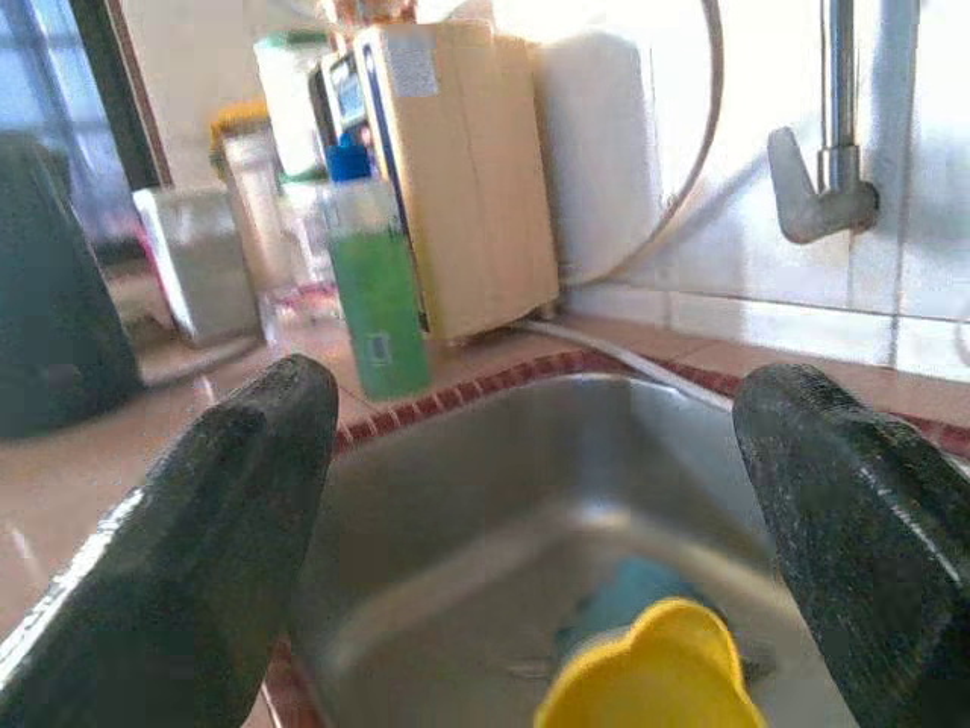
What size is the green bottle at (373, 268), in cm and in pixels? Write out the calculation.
Real size ≈ 19.7 cm
Opposite edges: (345, 145), (402, 395)
Size in the image = sqrt((402 - 345)^2 + (395 - 145)^2) = 256 px
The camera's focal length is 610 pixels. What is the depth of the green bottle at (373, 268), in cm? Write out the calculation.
Distance = focal length * real size / size in the image = 610 * 19.7 / 256 = 46.9 cm
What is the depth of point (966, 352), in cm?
36.2
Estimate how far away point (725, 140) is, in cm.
45.4
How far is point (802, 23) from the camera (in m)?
0.385
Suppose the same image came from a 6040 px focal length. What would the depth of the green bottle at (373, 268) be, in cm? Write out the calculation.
Distance = focal length * real size / size in the image = 6040 * 19.7 / 256 = 464.8 cm
